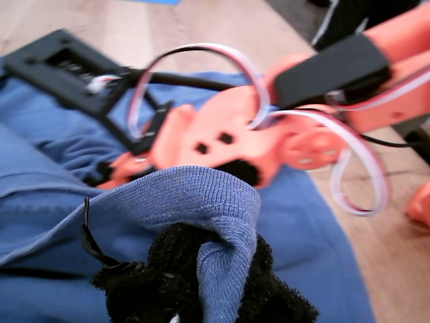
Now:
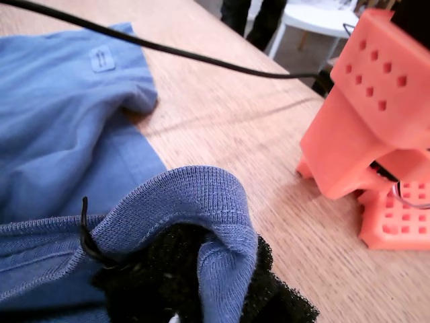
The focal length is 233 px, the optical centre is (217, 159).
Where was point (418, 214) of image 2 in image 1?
out of view
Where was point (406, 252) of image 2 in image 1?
out of view
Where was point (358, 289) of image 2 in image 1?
out of view
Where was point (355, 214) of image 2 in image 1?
out of view
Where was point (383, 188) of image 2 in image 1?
out of view
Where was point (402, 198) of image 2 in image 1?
out of view
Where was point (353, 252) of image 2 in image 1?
out of view
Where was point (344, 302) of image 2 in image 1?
out of view
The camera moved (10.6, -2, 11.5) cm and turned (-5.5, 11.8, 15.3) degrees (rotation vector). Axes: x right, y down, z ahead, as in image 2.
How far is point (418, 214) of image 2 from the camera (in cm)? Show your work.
In image 1: out of view, so can't triangulate
Depth by eye ~ 14.5 cm
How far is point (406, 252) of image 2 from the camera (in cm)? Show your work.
In image 1: out of view, so can't triangulate
Depth by eye ~ 14.6 cm
